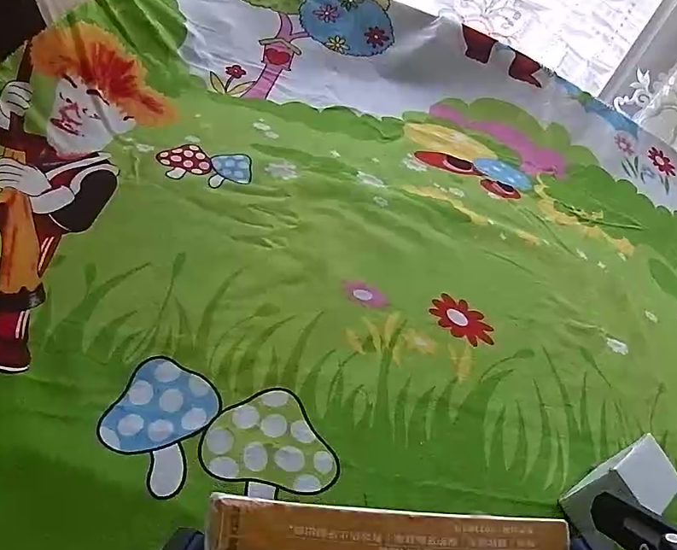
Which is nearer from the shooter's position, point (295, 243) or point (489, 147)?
point (295, 243)

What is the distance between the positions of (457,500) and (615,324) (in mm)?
209

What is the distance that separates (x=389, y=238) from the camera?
0.330m

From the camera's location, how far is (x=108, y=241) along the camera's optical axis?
268 mm

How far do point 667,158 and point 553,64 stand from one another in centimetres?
18.0

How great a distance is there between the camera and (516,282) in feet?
1.118

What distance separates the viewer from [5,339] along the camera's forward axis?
0.687ft

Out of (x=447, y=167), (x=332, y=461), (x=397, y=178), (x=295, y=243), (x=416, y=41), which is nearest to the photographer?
(x=332, y=461)

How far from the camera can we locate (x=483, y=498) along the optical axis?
220 millimetres

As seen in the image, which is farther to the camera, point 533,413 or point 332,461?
point 533,413

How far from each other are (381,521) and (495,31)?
1.916 ft

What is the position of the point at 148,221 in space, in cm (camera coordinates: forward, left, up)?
(28.5, 10.7, 3.4)

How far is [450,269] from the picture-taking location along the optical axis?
0.328m

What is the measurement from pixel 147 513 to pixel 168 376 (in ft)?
0.211

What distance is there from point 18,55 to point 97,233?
14.3cm

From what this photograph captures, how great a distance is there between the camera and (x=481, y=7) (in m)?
0.530

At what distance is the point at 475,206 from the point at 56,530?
34.4 cm

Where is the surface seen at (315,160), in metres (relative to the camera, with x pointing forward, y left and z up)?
(0.370, 0.017, 0.082)

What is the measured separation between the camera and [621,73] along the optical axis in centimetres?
57.4

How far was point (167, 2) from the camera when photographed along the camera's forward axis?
41.7cm

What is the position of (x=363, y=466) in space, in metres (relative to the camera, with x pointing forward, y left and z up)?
(0.216, -0.010, -0.082)

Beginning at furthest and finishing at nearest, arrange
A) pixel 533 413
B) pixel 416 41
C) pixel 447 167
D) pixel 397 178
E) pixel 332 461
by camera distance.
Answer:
1. pixel 416 41
2. pixel 447 167
3. pixel 397 178
4. pixel 533 413
5. pixel 332 461

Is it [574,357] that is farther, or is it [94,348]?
[574,357]
